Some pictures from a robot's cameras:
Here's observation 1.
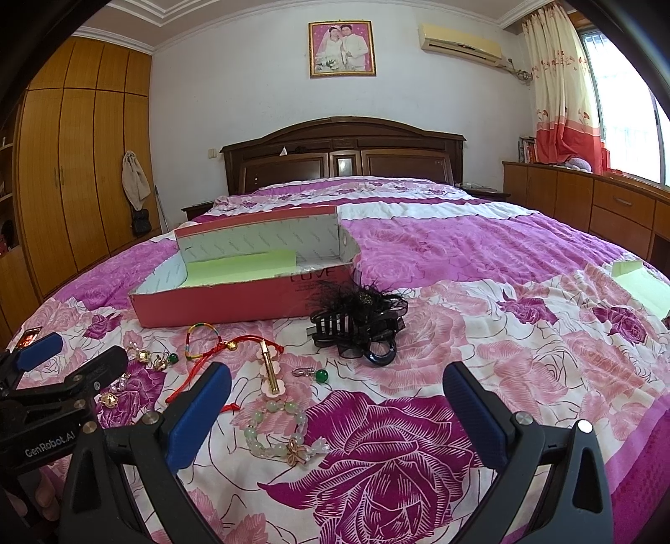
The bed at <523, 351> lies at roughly 16.5 cm from the camera.
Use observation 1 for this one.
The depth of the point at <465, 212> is 70.8 cm.
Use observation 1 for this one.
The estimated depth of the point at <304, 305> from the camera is 25.6 cm.
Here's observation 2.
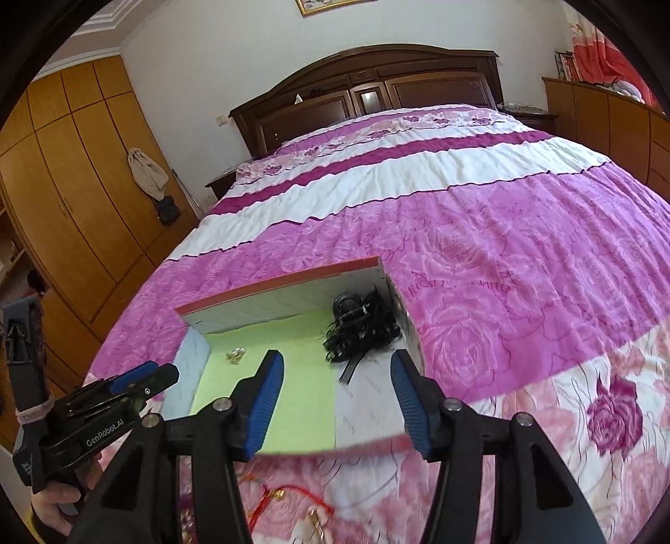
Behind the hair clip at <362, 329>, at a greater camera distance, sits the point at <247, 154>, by 160.5 cm.
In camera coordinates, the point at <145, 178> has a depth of 159.5 cm.
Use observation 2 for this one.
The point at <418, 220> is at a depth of 39.1 cm.
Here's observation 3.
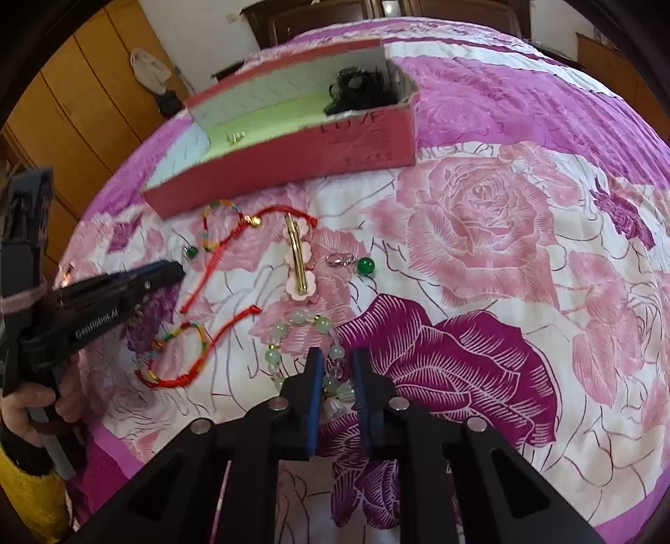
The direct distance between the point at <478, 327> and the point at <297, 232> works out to 12.1 cm.
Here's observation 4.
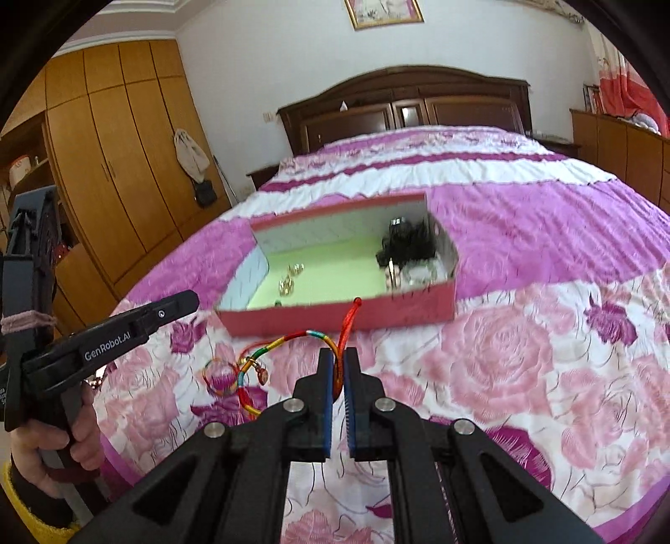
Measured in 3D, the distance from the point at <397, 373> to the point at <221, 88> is 269.4 cm.
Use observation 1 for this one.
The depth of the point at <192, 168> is 193.3 cm.
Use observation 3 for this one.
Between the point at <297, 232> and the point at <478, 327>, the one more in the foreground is the point at <478, 327>.
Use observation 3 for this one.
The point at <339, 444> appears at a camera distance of 9.7 cm.
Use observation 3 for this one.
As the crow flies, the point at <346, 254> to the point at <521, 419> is 12.6 cm.
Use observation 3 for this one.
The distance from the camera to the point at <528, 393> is 8.1 cm.
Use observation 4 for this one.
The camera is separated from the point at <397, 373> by 21.3 cm.
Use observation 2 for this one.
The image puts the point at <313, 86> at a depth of 139.9 cm.
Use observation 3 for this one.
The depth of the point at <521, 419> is 7.7 cm.
